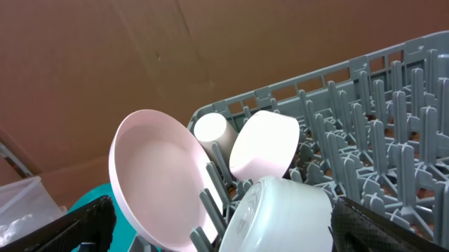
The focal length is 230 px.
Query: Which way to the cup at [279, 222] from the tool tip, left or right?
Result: Right
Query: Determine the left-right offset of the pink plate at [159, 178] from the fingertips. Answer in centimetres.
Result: Left by 8.4 cm
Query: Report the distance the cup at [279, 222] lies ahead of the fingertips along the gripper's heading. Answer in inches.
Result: About 2.6 in
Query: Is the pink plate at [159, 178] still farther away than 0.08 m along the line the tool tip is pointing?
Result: Yes
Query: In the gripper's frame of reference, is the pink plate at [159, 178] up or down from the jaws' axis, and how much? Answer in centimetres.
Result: Down by 11.8 cm
